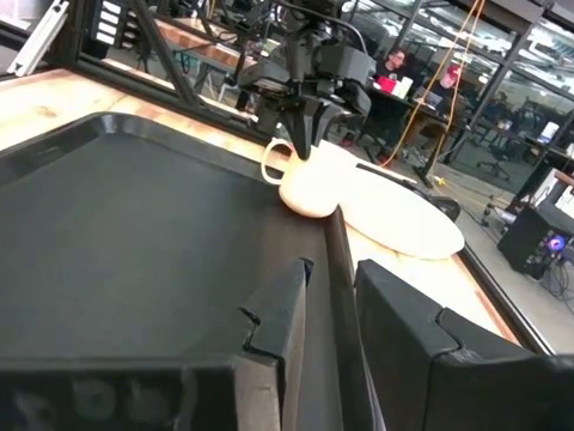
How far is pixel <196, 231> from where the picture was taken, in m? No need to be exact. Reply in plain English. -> Looking through the camera, pixel <196, 231> is about 0.42 m away.
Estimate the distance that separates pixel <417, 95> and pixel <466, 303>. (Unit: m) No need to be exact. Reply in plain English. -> In the real scene, pixel <417, 95> and pixel <466, 303> are separated by 4.00 m, point to point.
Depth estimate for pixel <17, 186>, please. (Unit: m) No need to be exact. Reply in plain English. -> Seen from the camera, pixel <17, 186> lies at a depth of 0.37 m.
